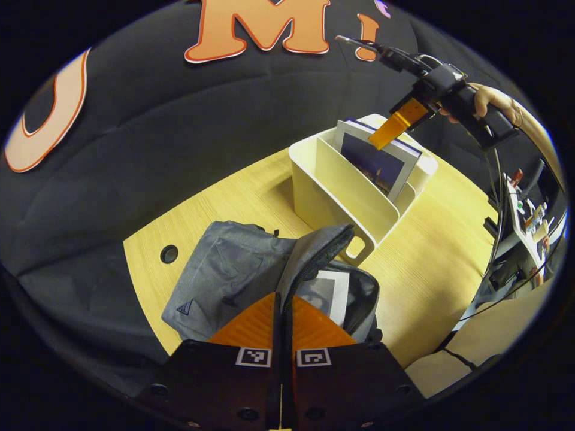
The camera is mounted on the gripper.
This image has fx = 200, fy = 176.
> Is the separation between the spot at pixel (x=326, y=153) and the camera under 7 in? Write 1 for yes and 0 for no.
0
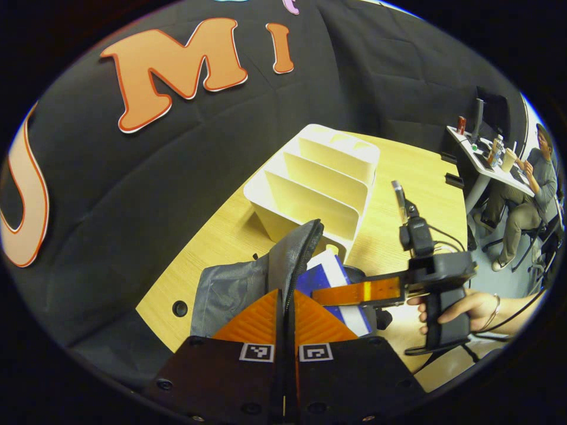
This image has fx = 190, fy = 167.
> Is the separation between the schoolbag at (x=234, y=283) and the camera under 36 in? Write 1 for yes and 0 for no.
1
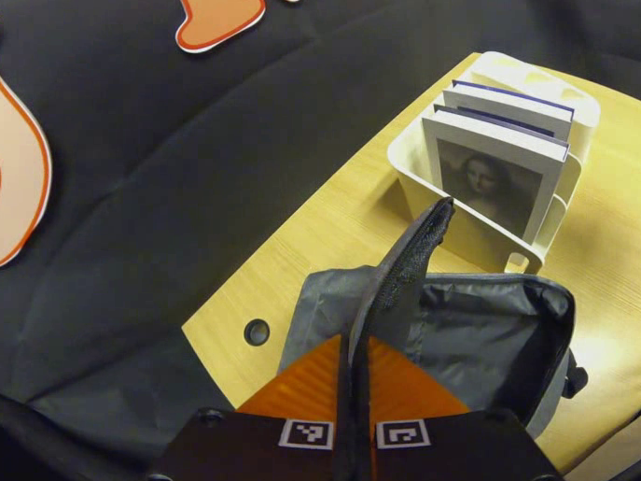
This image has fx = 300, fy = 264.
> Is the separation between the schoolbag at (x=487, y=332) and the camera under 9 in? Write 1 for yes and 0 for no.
0
